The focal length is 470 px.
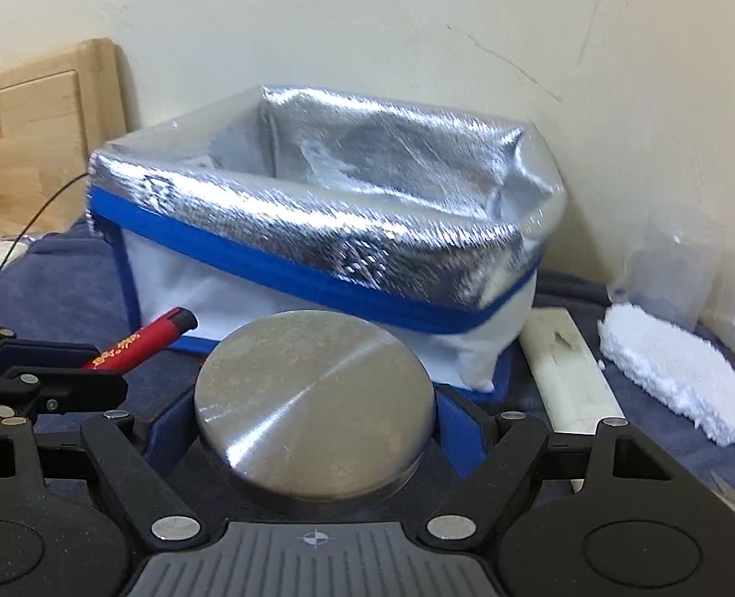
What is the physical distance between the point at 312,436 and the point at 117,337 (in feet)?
0.915

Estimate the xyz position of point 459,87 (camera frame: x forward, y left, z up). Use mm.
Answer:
(409, -92, 199)

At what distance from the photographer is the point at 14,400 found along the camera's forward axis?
12.1 centimetres

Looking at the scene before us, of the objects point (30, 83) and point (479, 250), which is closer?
point (479, 250)

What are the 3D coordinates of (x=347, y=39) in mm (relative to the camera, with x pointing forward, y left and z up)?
(418, 15, 257)

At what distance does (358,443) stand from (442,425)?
0.025 meters

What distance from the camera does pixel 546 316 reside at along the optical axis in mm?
317

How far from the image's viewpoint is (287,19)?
1.390 feet

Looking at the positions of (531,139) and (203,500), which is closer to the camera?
(203,500)

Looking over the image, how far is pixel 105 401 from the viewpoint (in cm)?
17.0

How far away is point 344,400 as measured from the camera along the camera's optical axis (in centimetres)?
12.0

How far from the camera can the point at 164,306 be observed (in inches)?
11.99

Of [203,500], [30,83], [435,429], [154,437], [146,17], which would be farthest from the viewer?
[30,83]

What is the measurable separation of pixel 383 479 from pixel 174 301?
9.30 inches

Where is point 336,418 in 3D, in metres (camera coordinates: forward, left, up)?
(0.116, 0.007, -0.030)

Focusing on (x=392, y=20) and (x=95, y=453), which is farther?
(x=392, y=20)

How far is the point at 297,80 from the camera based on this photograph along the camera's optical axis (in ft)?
1.507

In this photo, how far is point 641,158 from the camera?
0.376 m

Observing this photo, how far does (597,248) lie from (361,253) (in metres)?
0.328

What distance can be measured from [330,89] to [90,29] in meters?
0.405

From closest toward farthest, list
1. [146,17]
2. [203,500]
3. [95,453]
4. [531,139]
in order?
[95,453]
[203,500]
[531,139]
[146,17]

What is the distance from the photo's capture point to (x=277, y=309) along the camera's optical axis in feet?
0.904

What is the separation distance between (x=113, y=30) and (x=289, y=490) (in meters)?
0.647
